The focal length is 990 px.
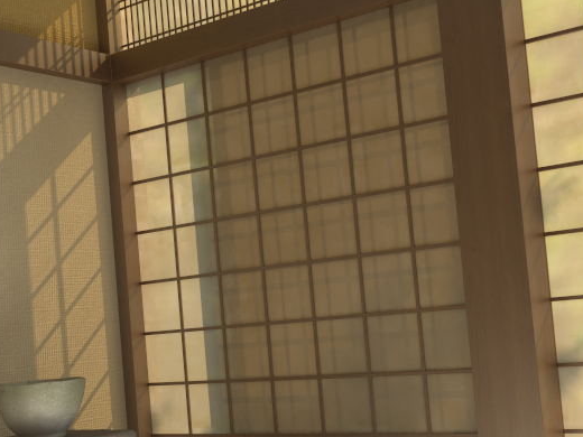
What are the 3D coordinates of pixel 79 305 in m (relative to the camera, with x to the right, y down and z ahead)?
(-1.00, 0.41, 4.65)

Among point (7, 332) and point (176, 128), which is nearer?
point (7, 332)

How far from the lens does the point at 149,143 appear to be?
193 inches

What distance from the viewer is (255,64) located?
4.53 meters

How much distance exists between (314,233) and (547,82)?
1.15 metres

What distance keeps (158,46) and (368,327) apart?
5.60ft

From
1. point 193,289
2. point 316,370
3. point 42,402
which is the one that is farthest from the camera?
point 193,289

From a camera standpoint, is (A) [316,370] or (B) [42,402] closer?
(B) [42,402]

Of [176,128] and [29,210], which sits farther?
[176,128]

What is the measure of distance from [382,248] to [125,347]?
1.48 meters

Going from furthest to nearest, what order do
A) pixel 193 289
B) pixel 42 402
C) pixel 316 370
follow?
pixel 193 289 → pixel 316 370 → pixel 42 402

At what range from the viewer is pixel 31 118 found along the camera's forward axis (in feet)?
15.0

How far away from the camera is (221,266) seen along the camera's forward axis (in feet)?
15.1

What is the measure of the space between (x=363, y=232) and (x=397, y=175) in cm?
28

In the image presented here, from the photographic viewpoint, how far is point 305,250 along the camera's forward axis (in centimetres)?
433

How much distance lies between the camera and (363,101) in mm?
4188

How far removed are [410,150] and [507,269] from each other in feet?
2.18

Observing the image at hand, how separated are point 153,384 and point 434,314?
158cm

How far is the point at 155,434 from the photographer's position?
189 inches

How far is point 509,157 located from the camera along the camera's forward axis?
12.1ft

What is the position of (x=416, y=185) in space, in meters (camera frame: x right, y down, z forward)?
(0.50, -0.13, 4.02)

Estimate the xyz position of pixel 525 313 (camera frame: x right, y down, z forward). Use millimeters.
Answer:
(855, 347, 3641)

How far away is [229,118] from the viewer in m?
4.61
